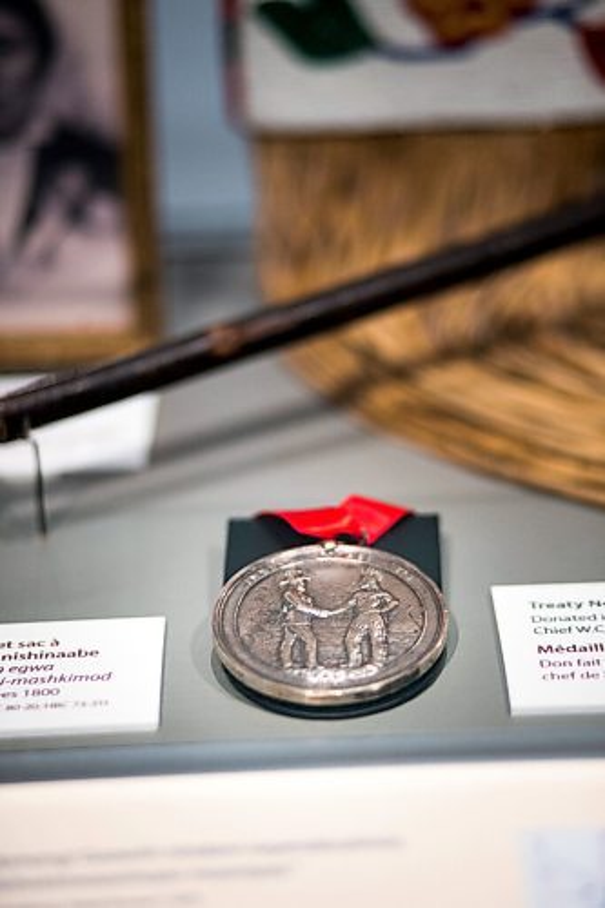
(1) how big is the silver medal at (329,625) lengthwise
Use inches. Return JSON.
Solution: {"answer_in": 3.0}
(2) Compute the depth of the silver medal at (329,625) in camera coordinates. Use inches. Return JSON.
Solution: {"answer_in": 29.4}
